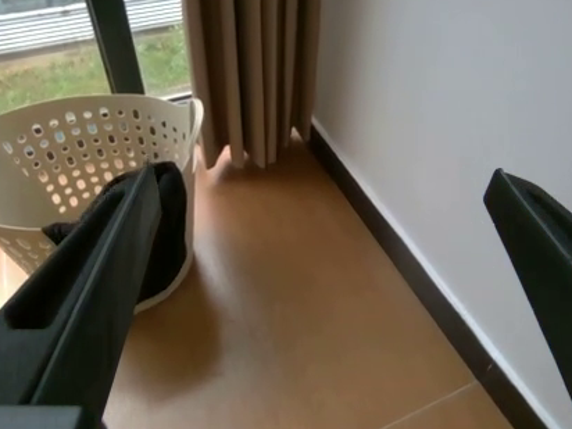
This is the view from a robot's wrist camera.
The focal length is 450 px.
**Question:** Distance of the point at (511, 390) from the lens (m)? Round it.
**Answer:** About 0.77 meters from the camera.

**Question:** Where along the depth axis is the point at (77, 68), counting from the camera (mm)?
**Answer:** 1190 millimeters or so.

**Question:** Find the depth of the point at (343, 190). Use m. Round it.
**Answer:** Roughly 1.15 meters from the viewpoint.

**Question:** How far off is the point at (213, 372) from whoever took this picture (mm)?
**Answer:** The depth is 832 millimeters.

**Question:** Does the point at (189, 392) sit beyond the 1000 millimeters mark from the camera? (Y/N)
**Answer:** N

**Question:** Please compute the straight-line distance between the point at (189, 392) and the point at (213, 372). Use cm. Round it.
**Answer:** Straight line: 5 centimeters.

